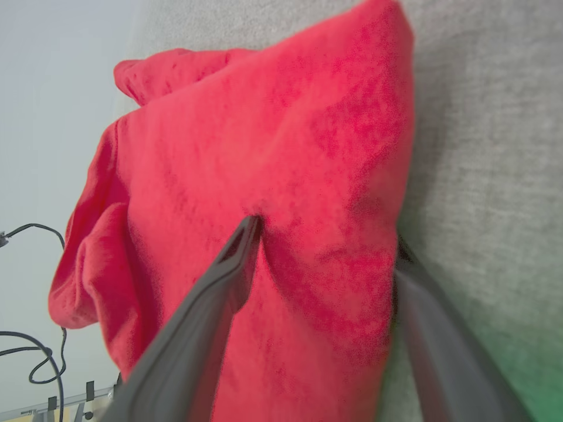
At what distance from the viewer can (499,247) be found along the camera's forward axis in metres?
0.067

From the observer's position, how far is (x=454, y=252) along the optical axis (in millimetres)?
76

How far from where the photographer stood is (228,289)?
0.080 meters

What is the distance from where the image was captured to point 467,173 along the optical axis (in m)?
0.073

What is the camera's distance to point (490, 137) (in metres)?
0.068

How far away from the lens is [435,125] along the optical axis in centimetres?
8.0

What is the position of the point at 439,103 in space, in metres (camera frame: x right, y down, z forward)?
(0.046, -0.032, 0.079)

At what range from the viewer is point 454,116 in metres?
0.075

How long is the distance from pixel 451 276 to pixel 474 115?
45 mm

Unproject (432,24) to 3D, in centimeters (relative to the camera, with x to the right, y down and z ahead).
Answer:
(4.5, -5.7, 8.0)

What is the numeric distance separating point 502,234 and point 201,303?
3.08 inches

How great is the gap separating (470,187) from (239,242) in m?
0.071

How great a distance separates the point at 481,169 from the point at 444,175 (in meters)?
0.010

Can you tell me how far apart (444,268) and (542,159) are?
0.037 metres

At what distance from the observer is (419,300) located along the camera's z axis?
0.068 m

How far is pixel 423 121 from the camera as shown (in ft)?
0.271

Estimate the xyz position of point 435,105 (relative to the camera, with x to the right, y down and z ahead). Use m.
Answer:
(0.046, -0.031, 0.080)
